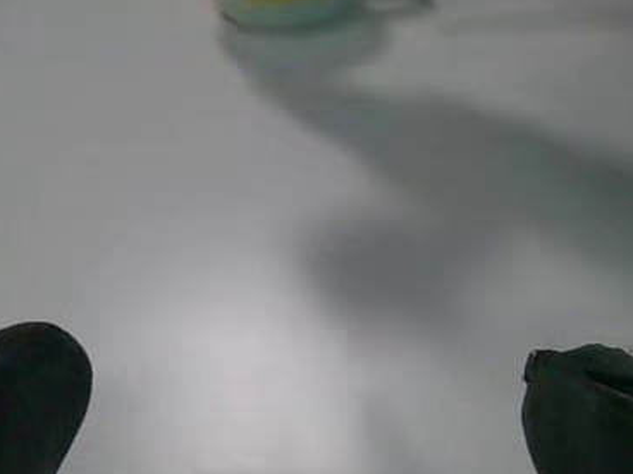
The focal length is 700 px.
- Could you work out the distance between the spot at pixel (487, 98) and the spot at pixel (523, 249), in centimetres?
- 8.7 cm
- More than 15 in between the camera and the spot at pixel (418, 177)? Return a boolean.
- false
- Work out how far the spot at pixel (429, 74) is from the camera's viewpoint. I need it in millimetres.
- 319 mm
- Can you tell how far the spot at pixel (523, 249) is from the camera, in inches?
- 9.6 in
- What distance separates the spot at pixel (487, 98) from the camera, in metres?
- 0.306 m
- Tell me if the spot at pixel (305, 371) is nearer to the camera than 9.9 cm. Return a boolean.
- false
